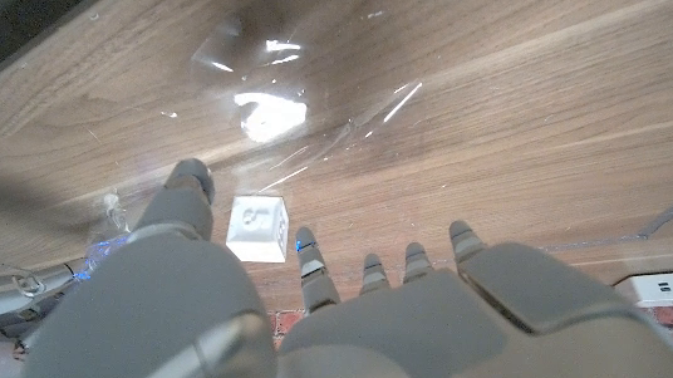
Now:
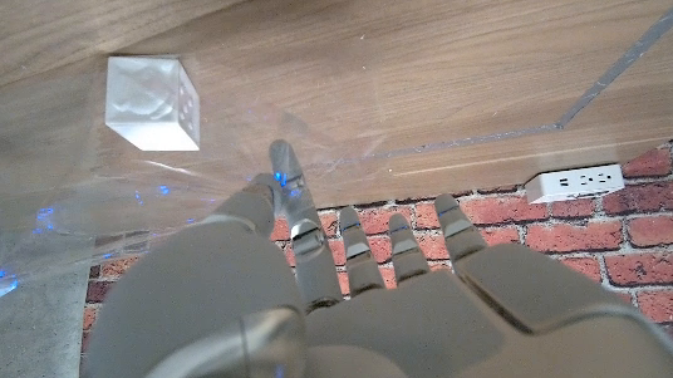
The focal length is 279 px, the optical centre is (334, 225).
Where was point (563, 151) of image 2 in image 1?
[655, 256]
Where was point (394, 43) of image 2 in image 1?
[469, 187]
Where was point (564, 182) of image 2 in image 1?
[665, 287]
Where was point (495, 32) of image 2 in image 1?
[559, 176]
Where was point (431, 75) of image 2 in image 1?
[501, 205]
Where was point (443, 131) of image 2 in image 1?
[515, 242]
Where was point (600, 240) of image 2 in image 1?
out of view
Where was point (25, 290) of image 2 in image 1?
hidden
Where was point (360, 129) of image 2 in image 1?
[434, 242]
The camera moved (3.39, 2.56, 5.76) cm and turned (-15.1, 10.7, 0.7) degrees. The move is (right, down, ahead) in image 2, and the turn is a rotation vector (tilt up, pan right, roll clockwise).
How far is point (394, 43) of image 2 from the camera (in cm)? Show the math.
In image 1: (469, 187)
Lens distortion: small, but non-square pixels can throw off triangulation
Depth by eye ≈ 23.5 cm
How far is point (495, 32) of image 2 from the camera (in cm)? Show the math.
In image 1: (559, 176)
Lens distortion: small, but non-square pixels can throw off triangulation
Depth by eye ≈ 22.9 cm
